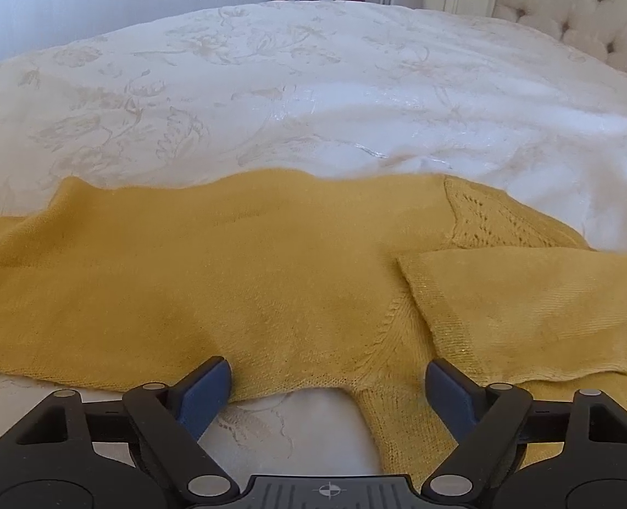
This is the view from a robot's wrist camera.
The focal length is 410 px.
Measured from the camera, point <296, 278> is 18 centimeters away.
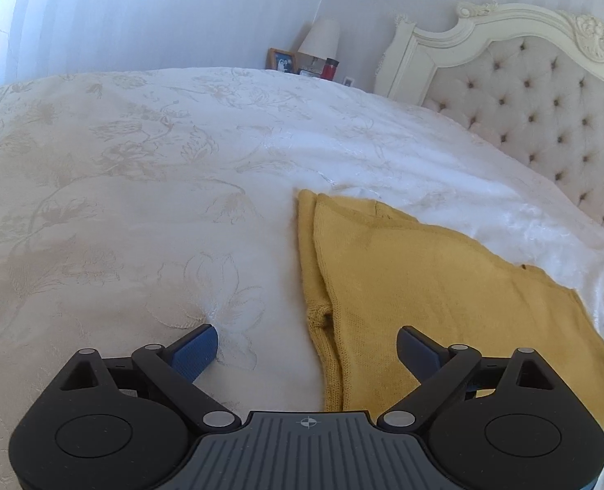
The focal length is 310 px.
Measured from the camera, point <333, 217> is 25 centimeters away.
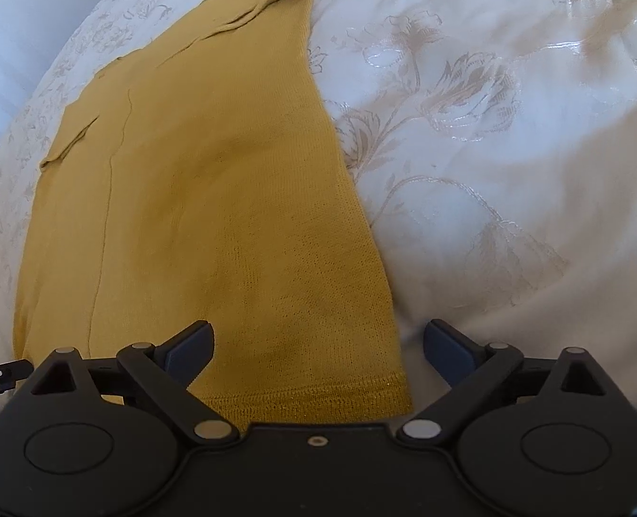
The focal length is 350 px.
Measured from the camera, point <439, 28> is 18 centimeters away.
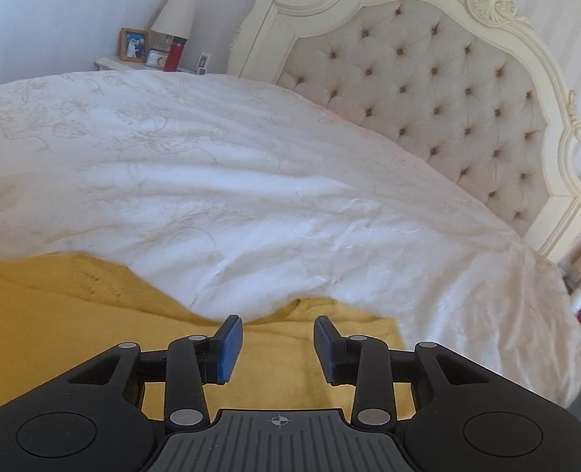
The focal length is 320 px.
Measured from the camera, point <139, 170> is 38 centimeters away.
